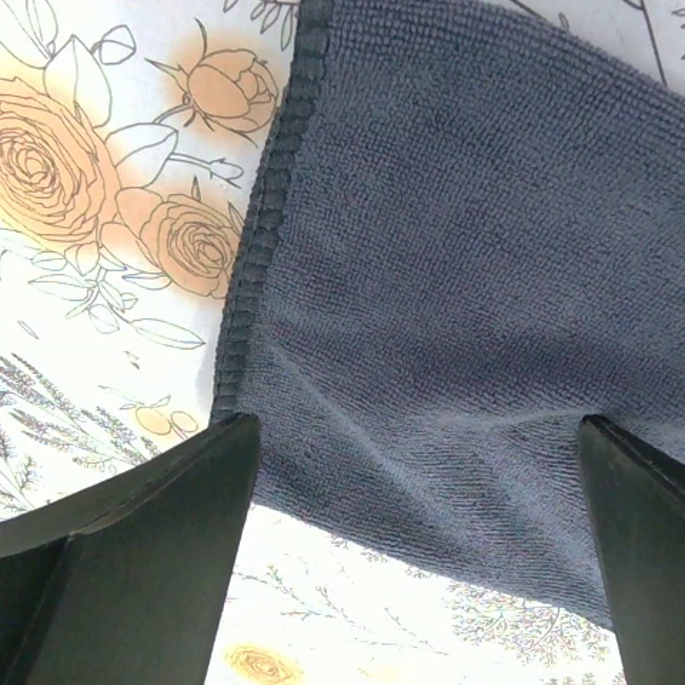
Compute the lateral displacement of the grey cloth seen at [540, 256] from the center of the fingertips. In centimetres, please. right by 2.5
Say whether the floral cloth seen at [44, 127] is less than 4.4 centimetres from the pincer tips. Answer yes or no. no
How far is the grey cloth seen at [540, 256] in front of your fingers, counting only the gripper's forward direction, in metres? 0.012
